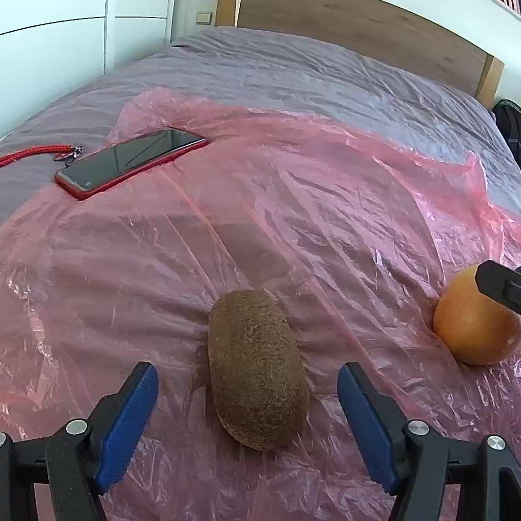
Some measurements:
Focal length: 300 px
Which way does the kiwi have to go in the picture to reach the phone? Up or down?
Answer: Up.
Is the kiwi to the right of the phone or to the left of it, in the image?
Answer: Right.
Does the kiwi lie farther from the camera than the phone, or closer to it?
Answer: Closer.
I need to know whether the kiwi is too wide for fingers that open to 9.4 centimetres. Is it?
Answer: No.
